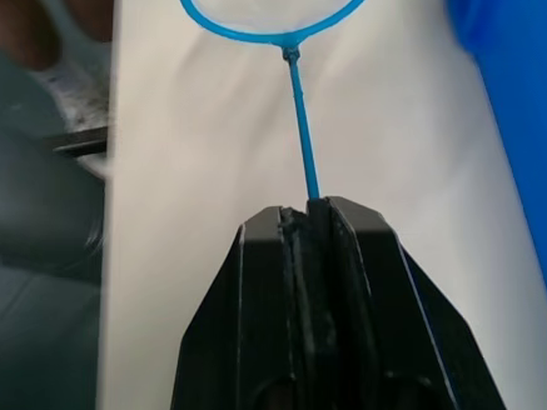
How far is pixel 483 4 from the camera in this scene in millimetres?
191

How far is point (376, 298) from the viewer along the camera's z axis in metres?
0.064

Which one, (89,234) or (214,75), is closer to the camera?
(214,75)

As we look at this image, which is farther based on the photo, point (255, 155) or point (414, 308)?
point (255, 155)

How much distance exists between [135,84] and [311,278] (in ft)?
0.638

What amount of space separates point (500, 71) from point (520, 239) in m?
0.068

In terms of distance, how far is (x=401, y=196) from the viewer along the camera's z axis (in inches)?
7.85

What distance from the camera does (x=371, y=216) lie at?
0.079 meters

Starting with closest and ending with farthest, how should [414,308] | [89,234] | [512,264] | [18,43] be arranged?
[414,308] < [512,264] < [89,234] < [18,43]

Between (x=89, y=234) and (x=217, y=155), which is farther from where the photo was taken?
(x=89, y=234)

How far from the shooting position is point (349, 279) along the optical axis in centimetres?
6.8

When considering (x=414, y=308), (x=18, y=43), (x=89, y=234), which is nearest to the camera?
(x=414, y=308)

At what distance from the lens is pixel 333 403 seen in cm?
6.4

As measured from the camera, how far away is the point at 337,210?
8.3cm

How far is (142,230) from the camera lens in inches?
8.17

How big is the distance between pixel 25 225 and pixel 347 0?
31.0cm

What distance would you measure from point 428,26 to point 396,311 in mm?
201

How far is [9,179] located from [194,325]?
1.139ft

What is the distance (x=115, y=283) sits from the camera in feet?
0.660

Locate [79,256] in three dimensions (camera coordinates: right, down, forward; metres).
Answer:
(-0.161, 0.043, 0.411)

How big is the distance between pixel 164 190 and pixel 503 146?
144 millimetres

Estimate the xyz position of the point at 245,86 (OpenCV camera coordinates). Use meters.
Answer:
(-0.013, -0.056, 0.229)

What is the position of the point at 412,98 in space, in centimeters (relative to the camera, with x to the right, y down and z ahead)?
(6.3, -4.8, 21.6)
